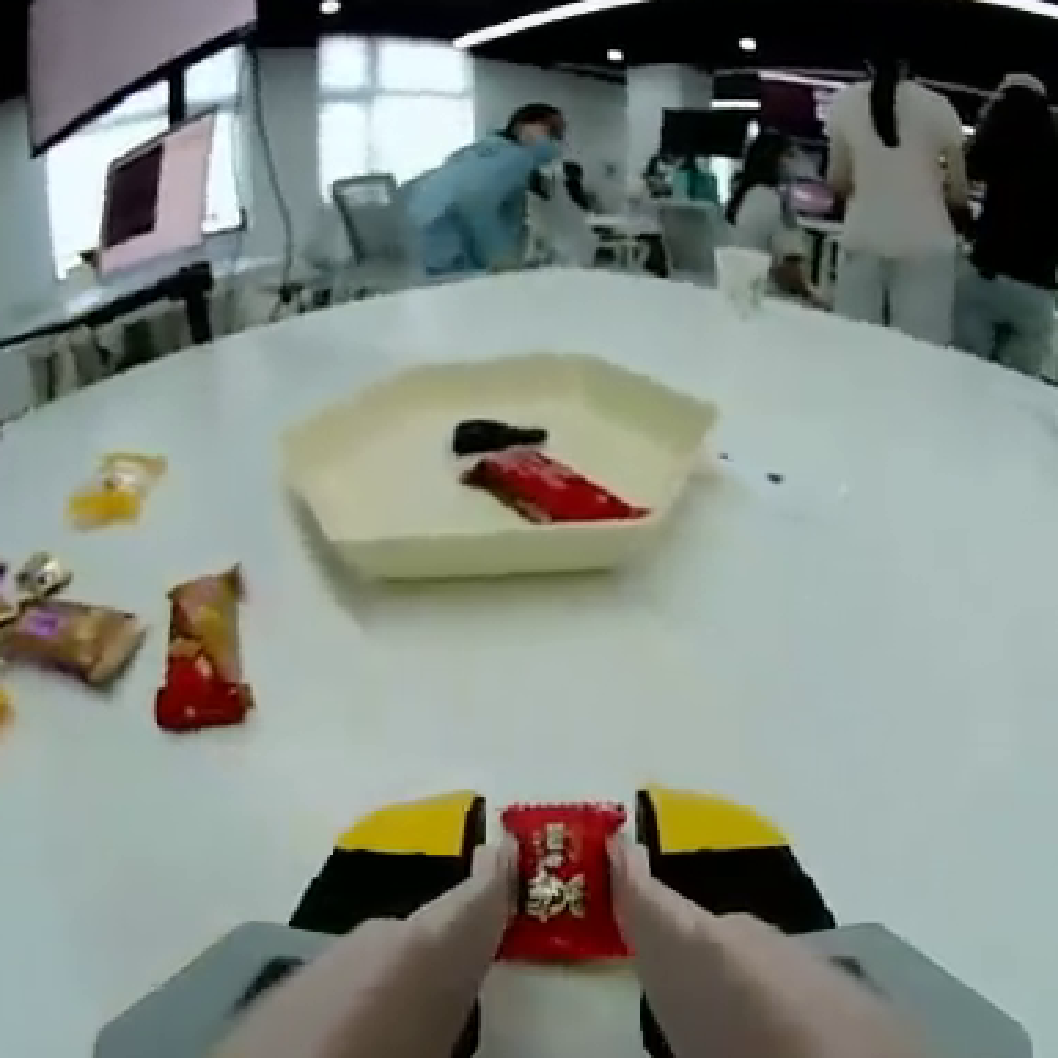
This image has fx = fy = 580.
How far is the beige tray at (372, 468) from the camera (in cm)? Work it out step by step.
Physical span ≈ 20.6 cm
Edge pixels: (287, 480), (699, 453)
Span in pixels = √((699 - 287)² + (480 - 453)²) = 413 px
Depth = focal length × physical span / span in pixels = 580 × 20.6 / 413 = 28.9 cm
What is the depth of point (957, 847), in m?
0.12
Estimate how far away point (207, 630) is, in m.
0.18
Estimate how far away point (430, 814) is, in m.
0.09
